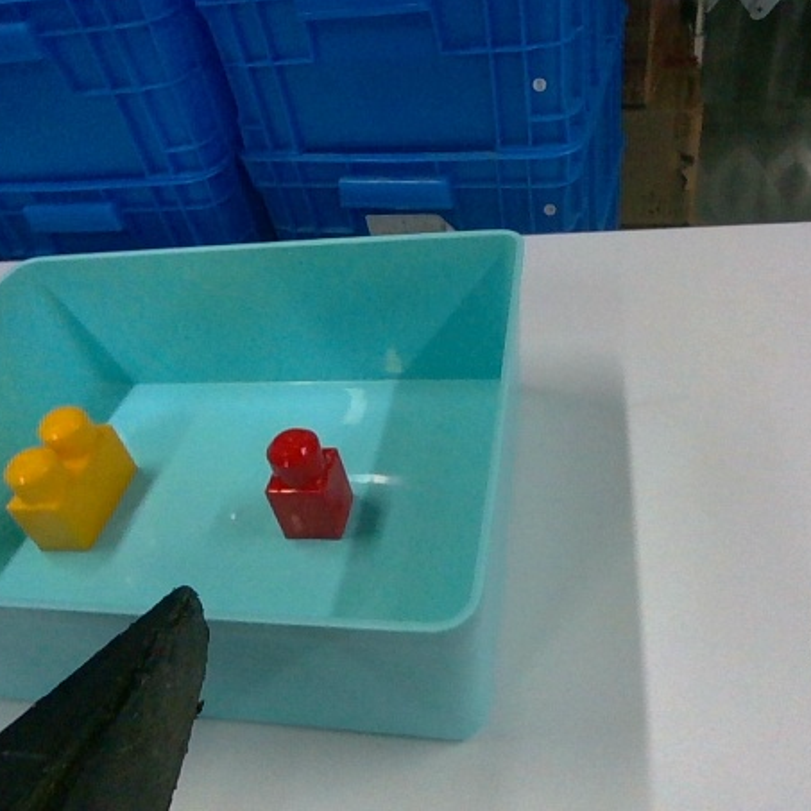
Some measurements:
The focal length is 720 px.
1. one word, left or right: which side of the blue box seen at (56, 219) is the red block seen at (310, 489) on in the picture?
right
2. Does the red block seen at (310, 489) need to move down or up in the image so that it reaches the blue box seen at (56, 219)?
up
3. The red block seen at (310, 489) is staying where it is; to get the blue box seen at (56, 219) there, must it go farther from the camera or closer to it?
closer
